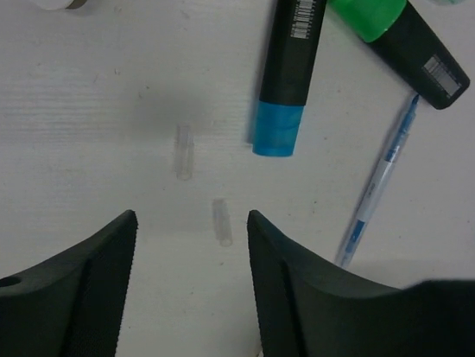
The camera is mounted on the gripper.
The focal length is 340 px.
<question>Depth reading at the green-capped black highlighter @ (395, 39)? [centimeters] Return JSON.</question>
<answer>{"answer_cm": 17.9}</answer>
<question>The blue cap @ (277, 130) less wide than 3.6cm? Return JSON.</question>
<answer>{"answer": true}</answer>
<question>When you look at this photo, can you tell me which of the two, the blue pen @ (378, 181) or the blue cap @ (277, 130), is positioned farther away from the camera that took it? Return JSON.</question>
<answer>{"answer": "blue pen"}</answer>
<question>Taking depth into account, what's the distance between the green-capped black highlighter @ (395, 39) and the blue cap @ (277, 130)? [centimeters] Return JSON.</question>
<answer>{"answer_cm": 7.8}</answer>
